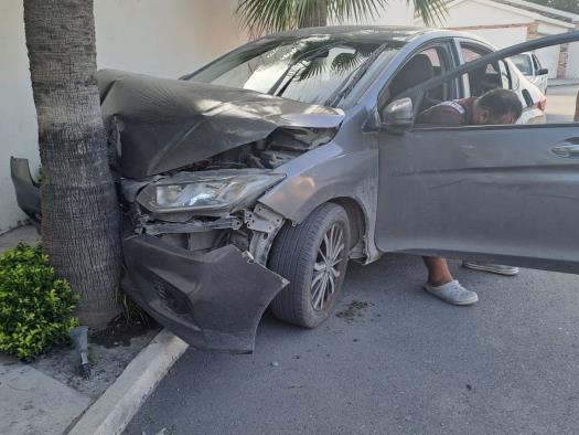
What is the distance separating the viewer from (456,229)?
3575 mm

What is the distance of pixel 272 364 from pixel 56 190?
1.50 metres

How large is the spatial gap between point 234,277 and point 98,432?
0.90 m

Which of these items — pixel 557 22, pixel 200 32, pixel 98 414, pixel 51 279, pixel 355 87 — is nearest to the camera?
pixel 98 414

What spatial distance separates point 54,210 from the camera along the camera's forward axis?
2.96m

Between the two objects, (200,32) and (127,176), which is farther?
(200,32)

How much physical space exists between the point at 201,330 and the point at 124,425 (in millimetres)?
557

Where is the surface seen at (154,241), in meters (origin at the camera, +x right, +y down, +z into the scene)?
(-0.69, 0.12, 2.86)

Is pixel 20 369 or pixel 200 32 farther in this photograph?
pixel 200 32

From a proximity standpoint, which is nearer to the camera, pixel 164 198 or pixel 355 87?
pixel 164 198

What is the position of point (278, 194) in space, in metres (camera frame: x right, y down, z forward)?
(-0.06, -0.12, 2.93)

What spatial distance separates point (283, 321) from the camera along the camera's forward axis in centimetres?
349

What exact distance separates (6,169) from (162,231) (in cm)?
257

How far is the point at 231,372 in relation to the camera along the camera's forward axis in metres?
3.04

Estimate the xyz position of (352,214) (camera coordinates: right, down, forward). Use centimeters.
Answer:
(40, -2, 366)

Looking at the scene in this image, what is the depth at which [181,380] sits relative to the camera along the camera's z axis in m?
2.95

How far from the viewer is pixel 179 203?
9.29ft

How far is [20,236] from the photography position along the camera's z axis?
465 centimetres

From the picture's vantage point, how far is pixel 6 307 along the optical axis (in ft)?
9.03

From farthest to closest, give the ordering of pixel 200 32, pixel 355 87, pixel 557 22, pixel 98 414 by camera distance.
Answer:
pixel 557 22
pixel 200 32
pixel 355 87
pixel 98 414

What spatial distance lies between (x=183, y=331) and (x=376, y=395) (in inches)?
40.5

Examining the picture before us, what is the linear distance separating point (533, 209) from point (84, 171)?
8.43ft

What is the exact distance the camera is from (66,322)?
290cm
